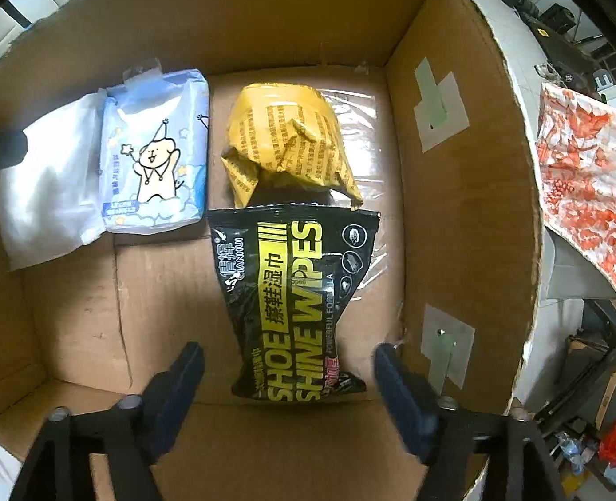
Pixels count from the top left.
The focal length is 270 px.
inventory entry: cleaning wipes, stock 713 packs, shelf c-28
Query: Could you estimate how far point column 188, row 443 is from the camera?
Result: 0.122 m
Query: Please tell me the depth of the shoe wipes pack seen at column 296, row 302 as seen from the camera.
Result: 0.135 m
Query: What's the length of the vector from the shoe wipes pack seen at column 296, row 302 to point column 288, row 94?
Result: 0.100 m
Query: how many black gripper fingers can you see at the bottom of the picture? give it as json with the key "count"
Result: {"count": 2}
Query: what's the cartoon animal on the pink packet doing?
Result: that packet is light blue, not pink, and the cartoon animal on it is standing with its arms raised.
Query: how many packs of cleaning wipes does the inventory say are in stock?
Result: 713 packs
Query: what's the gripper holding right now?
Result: nothing, its fingers are open and empty.
